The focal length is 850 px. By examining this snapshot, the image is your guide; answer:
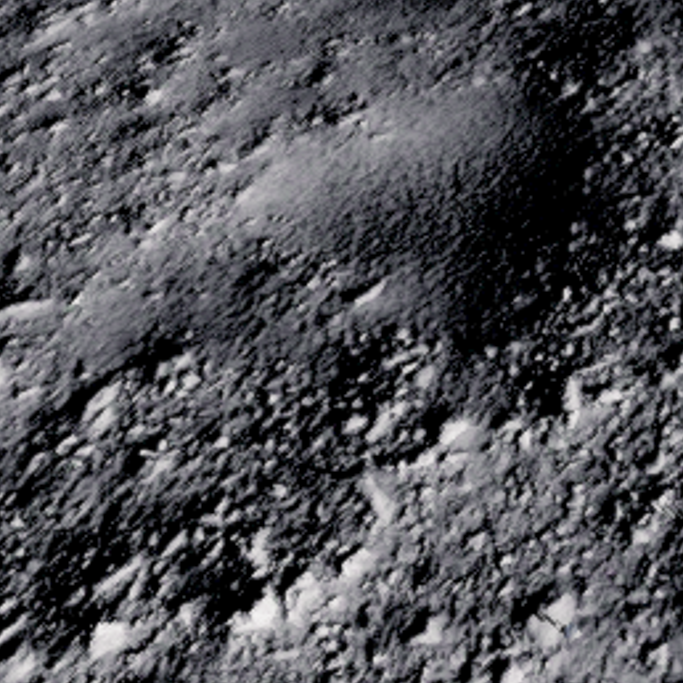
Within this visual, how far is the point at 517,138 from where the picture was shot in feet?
8.06

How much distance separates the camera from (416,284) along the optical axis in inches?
83.1

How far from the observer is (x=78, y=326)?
2243mm

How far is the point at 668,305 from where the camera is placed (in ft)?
6.23

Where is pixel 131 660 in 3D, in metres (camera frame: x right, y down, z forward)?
(-0.40, 0.60, 1.51)

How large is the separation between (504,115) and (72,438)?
151cm

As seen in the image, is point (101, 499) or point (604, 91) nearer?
point (101, 499)

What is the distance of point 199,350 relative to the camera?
2.09 metres

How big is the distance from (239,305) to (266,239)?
0.26 m

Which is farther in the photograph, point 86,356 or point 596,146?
point 596,146

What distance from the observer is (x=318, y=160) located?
8.48 ft

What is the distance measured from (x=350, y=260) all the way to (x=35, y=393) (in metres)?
0.86

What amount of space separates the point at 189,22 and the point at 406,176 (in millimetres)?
1443

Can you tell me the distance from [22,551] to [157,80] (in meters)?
1.94

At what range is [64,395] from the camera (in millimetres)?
2063

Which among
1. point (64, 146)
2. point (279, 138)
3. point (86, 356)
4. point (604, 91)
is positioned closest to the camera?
point (86, 356)

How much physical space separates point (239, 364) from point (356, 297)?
332 mm

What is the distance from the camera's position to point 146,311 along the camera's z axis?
2.24m

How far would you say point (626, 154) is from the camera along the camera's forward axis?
2308mm

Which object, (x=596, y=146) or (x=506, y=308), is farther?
(x=596, y=146)

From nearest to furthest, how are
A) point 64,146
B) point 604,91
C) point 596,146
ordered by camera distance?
point 596,146, point 604,91, point 64,146

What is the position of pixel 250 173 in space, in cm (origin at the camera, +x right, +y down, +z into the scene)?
(-27, -48, 261)

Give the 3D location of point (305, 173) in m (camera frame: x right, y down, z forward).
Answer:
(-0.11, -0.47, 2.55)
